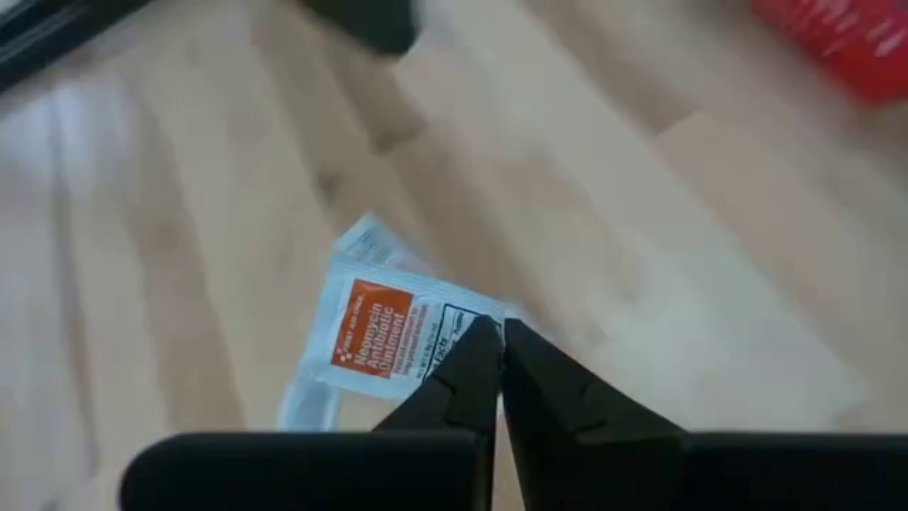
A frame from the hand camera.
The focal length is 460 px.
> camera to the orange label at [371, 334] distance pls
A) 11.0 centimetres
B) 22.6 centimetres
A) 11.0 centimetres
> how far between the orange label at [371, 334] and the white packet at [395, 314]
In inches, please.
0.3 inches
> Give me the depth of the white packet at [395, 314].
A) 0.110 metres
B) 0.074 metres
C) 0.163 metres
A) 0.110 metres
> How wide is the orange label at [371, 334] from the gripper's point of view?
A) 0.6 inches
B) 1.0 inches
A) 0.6 inches
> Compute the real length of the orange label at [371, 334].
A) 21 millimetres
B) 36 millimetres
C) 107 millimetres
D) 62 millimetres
A) 21 millimetres
